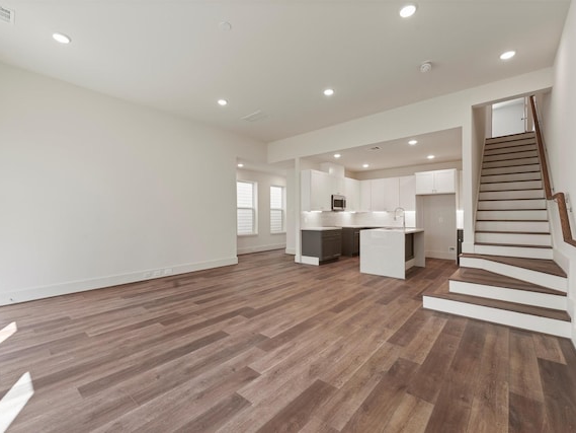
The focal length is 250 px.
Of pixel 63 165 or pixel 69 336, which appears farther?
pixel 63 165

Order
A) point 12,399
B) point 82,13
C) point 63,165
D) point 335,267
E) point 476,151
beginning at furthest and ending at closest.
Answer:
point 335,267, point 476,151, point 63,165, point 82,13, point 12,399

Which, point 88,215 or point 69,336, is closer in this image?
point 69,336

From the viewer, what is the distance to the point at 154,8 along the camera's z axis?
8.25 ft

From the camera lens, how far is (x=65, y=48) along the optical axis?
312cm

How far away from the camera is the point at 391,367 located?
2027mm

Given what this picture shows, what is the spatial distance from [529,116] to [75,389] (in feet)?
33.5

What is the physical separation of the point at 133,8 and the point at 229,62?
3.86 ft

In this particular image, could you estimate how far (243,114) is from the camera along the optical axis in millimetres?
5158

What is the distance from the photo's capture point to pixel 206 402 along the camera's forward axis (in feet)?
5.43

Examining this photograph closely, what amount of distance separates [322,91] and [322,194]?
301cm

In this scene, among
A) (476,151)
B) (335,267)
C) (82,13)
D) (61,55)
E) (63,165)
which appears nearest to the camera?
(82,13)

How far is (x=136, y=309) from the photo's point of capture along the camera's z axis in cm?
331

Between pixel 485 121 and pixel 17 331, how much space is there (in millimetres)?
9033

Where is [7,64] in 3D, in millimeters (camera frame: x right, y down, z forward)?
(-3871, -2097, 3483)

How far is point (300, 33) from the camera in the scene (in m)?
2.89

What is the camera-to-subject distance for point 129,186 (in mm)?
4626

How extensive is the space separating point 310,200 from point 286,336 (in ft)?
14.2

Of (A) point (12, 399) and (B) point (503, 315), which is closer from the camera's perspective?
(A) point (12, 399)

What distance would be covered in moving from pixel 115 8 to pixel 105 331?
3305 mm

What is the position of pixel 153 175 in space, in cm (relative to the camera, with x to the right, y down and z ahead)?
(-263, -79, 494)

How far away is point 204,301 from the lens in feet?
11.8

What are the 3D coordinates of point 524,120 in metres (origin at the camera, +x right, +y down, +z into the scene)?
(7.43, -3.02, 8.02)
